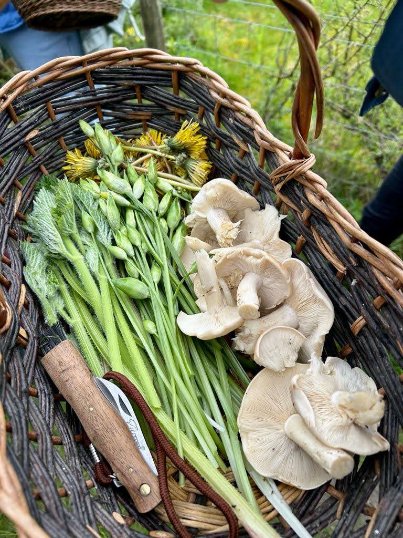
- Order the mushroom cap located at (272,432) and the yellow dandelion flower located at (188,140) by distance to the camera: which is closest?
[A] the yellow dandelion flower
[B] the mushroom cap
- [B]
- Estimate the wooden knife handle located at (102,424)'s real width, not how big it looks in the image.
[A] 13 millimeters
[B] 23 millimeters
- [B]
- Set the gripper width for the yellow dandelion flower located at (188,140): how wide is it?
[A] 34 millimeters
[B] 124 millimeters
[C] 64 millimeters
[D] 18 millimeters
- [A]
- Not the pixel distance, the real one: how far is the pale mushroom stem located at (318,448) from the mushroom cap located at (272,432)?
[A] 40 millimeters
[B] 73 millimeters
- [A]
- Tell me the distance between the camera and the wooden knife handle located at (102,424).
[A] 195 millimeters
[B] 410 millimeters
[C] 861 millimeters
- [B]
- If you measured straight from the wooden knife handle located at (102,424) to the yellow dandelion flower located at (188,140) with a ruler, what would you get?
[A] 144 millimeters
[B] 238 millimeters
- [B]
